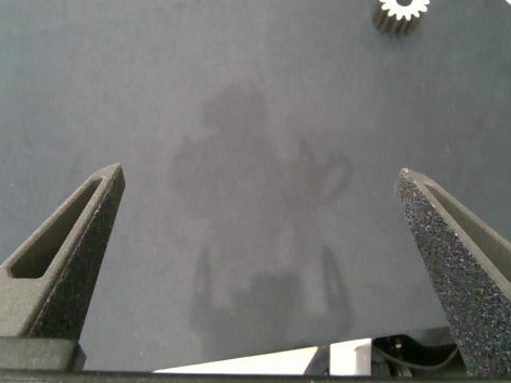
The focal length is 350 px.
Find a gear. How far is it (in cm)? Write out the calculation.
Pixel: (400, 9)
Endpoints: (373, 14), (422, 14)
Apparent size = 422 - 373 = 49 px
Actual size ≈ 4.2 cm
Depth = focal length · actual size / apparent size = 350 · 4.2 / 49 = 30.0 cm
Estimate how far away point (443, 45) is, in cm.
33.2
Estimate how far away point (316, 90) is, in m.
0.337
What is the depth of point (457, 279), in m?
0.091
